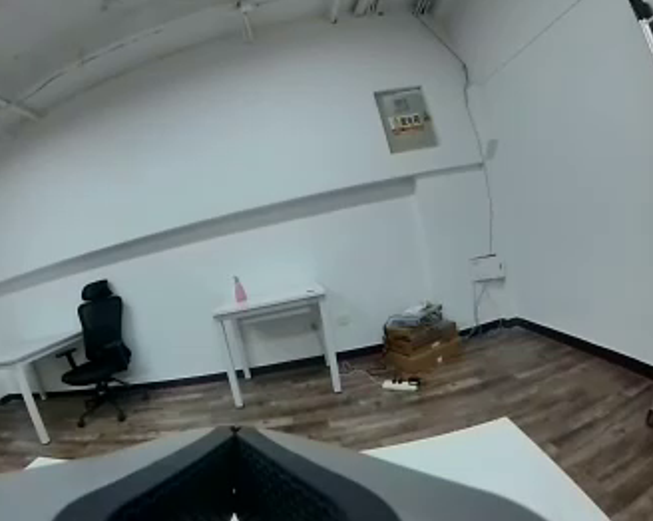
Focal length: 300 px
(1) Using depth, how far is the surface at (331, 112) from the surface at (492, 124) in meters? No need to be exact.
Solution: 1.2 meters
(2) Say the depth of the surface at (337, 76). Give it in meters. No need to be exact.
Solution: 2.1 meters
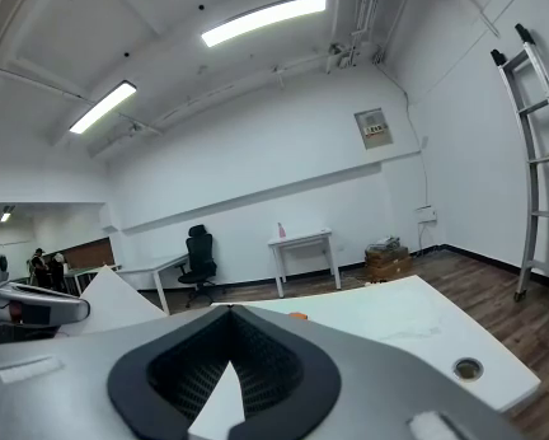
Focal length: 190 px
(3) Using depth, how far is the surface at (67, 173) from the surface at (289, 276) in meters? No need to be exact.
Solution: 3.8 meters
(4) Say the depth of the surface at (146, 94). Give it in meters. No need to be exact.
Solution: 1.8 meters
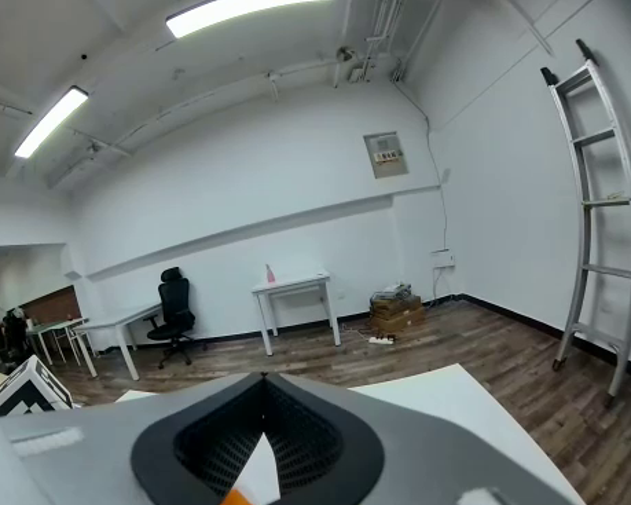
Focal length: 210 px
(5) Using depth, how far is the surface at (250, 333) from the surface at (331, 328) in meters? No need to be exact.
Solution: 0.9 meters
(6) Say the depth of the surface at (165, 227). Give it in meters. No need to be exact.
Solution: 2.0 meters
